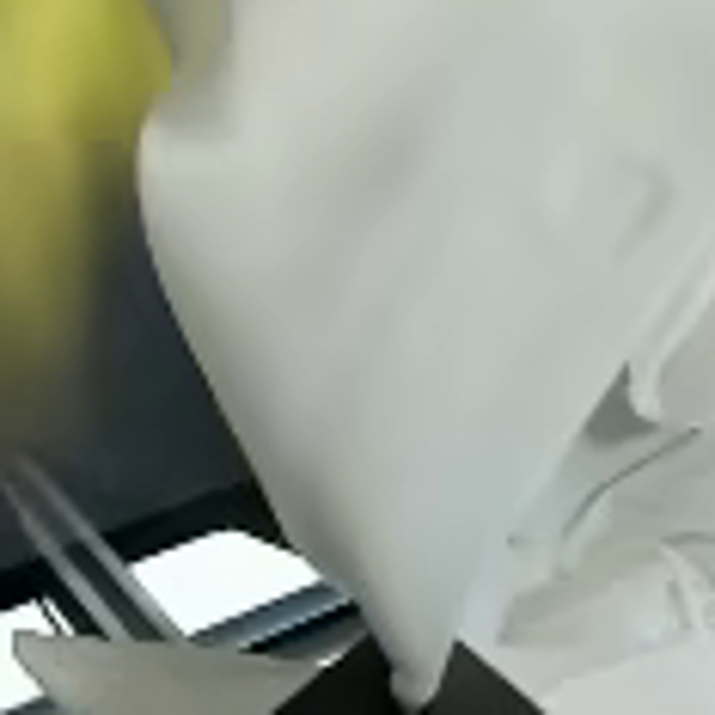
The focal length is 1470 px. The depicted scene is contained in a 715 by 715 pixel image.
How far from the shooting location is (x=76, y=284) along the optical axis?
229mm

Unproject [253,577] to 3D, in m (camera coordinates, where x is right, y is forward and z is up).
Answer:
(-0.019, 0.261, -0.039)

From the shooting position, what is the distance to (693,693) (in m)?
0.34

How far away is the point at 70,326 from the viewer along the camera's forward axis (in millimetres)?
231

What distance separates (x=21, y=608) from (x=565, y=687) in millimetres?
129

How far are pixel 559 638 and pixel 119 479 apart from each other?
0.12 meters

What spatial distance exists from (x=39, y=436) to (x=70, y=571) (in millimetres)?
25

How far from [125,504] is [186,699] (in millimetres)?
108

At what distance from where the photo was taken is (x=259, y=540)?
0.26m

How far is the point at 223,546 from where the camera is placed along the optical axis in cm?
25.7

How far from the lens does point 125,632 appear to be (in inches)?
9.92

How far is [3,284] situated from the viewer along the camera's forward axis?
22.4 cm

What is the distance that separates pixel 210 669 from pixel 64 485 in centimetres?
9.8

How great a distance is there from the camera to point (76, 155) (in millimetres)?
223

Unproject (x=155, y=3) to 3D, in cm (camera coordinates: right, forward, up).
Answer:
(-3.0, 22.3, 5.3)

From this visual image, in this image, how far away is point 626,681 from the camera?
0.33 m

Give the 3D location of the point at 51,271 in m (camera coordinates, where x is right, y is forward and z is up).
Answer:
(-0.047, 0.227, 0.013)

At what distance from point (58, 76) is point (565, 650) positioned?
0.17m
